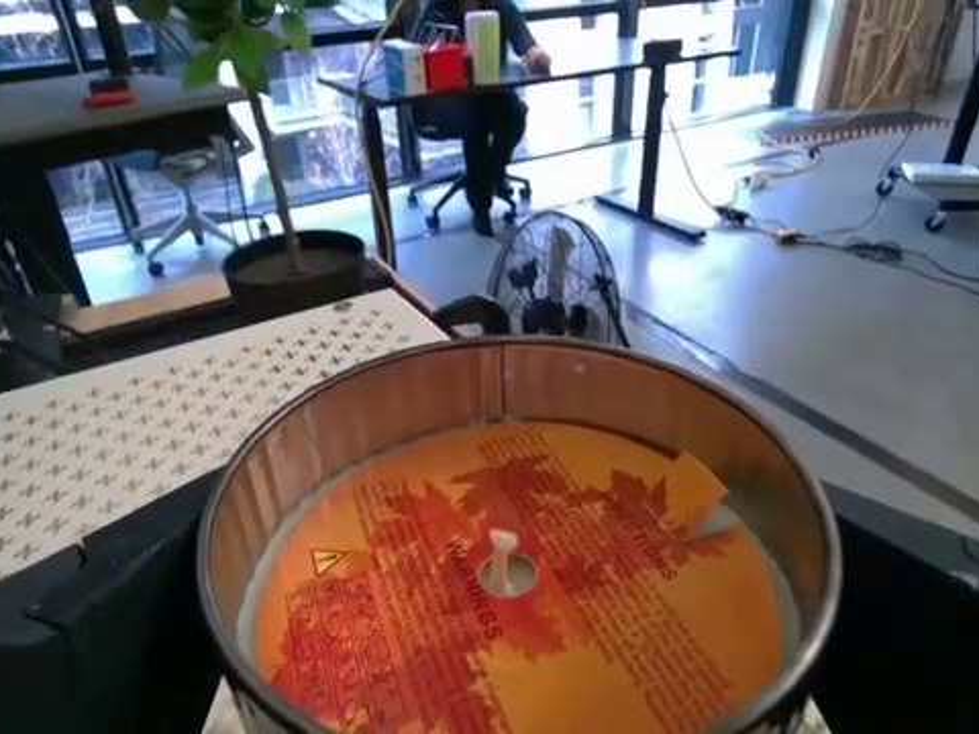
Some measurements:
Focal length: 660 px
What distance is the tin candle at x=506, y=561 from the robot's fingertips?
That's about 1.6 centimetres.

